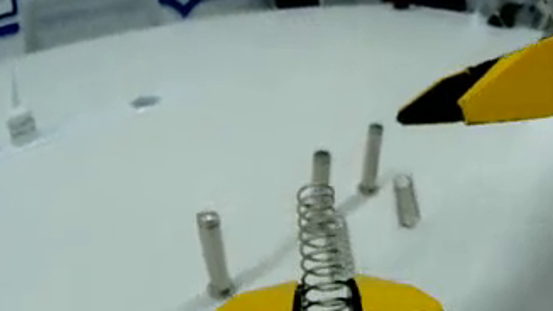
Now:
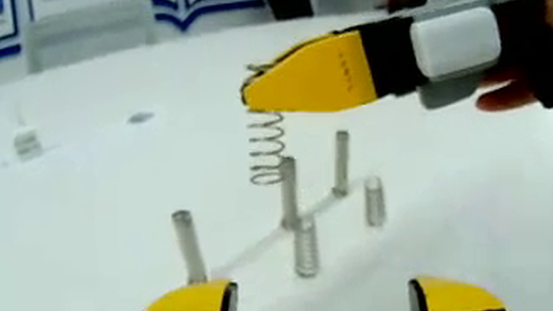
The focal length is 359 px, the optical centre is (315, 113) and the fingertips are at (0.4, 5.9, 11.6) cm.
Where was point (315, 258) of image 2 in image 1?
[350, 259]
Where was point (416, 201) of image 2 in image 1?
[449, 203]
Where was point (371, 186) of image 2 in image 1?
[400, 185]
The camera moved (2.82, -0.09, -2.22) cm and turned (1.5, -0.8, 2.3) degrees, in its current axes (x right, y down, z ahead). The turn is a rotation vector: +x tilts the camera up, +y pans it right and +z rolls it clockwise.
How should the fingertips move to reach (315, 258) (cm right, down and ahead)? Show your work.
Same point in image 1: (350, 259)
Lens distortion: small
Corrected for the turn = (350, 259) rotated by (-1.5, 0.8, -2.3) degrees = (362, 269)
Parallax in x = 362 - 315 = 47 px
Pixels from centre = 362 - 315 = 47 px
Depth = (focal length · move right - pixels from centre · move ahead) / parallax = (359 · 2.82 - 47 · (-2.22)) / 47 = (1012.38 - (-104.34)) / 47 = 1116.72 / 47 = 23.8 cm
Right of the camera ≈ 0.0 cm
Down from the camera ≈ 10.2 cm
Offset = (right, down, depth) - fingertips = (0.0, 10.2, 23.8) - (0.4, 5.9, 11.6) = (-0.4, 4.3, 12.2) cm
Between the fingers? no
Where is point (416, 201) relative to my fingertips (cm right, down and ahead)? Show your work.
Same point in image 1: (449, 203)
Lens distortion: too large to triangulate
Estimated depth ≈ 29.6 cm
Right of the camera ≈ 8.8 cm
Down from the camera ≈ 7.7 cm
Offset = (right, down, depth) - fingertips = (8.8, 7.7, 29.6) - (0.4, 5.9, 11.6) = (8.4, 1.8, 18.0) cm
Between the fingers? no
